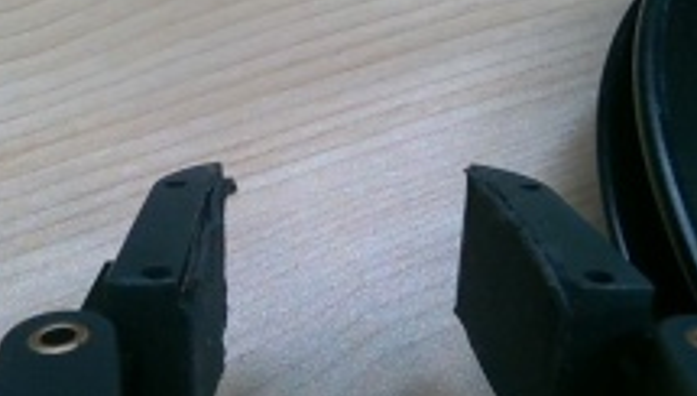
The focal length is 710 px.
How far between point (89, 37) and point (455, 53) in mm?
87

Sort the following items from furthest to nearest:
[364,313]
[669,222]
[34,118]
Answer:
[34,118] > [364,313] > [669,222]

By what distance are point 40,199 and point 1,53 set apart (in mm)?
46

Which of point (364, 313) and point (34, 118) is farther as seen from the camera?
point (34, 118)

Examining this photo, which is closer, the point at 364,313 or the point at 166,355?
the point at 166,355

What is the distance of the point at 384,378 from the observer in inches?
4.69

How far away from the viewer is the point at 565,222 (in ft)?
0.275

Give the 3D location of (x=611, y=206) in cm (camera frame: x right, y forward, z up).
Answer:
(4.0, 11.2, -0.1)

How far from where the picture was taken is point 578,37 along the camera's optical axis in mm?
175

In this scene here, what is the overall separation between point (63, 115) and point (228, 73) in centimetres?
3.8

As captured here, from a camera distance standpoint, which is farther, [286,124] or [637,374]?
[286,124]

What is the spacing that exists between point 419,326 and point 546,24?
9.1 centimetres

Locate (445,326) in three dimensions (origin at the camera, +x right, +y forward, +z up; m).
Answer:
(0.017, 0.126, -0.022)

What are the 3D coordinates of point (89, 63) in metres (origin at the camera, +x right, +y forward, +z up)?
(-0.060, 0.158, 0.031)

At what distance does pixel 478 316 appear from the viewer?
95 mm

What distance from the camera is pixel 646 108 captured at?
10.7 cm

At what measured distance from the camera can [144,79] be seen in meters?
0.156

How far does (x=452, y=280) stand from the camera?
132 millimetres

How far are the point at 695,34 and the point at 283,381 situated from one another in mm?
92

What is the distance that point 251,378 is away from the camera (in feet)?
0.383

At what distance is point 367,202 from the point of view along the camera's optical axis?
140 millimetres

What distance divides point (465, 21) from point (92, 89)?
9.1 cm

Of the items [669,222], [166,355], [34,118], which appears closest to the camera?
[166,355]
